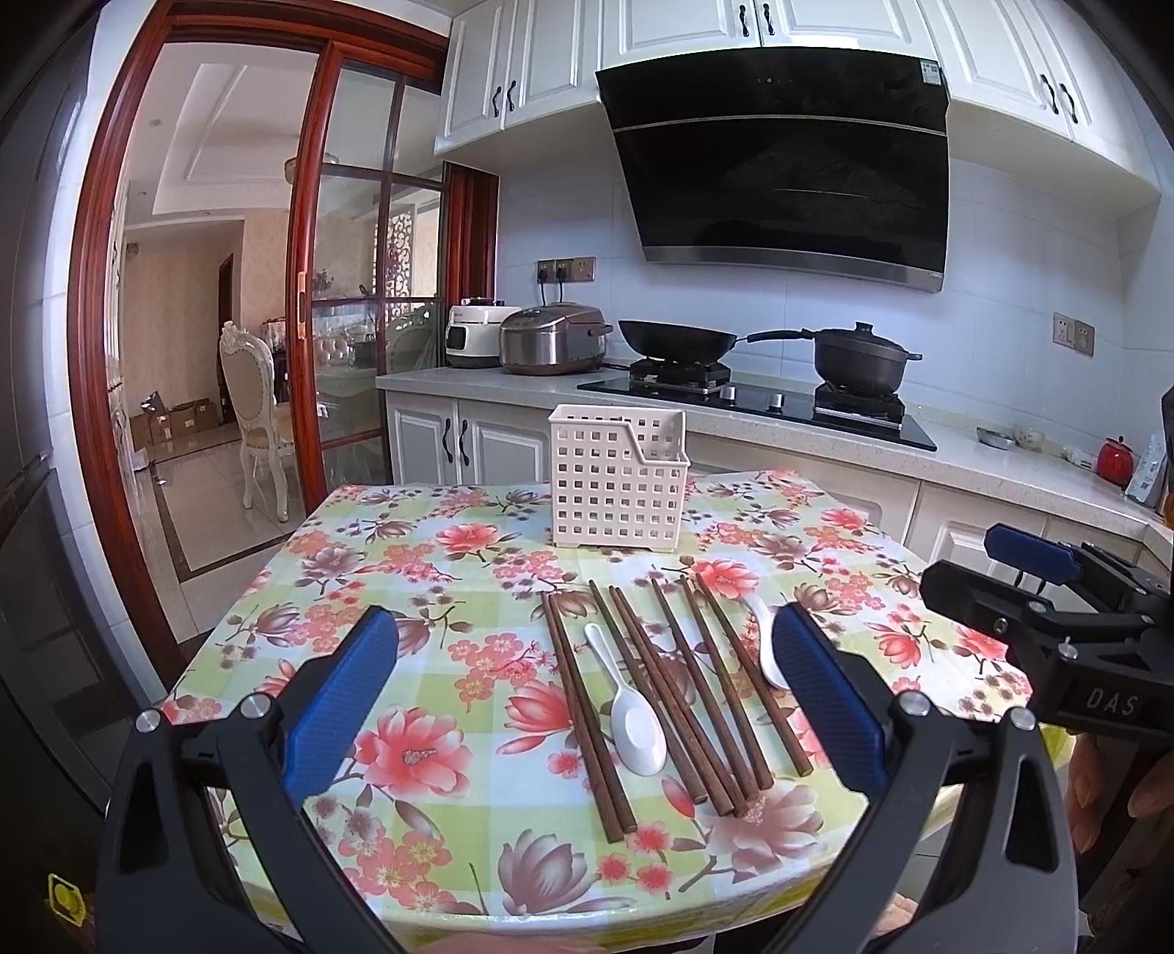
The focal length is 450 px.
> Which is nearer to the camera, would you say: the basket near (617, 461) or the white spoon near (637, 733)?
white spoon
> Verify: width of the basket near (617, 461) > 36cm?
no
